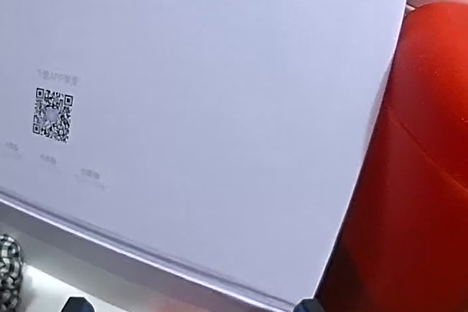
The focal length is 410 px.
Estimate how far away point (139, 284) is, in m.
0.171
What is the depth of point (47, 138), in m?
0.155
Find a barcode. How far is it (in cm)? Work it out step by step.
Pixel: (51, 106)
Endpoints: (50, 138), (55, 90)
Apparent span = √((55 - 50)² + (138 - 90)²) = 48 px
Actual span ≈ 1.9 cm
Distance = focal length × actual span / apparent span = 410 × 1.9 / 48 = 16.2 cm
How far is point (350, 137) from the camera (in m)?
0.117
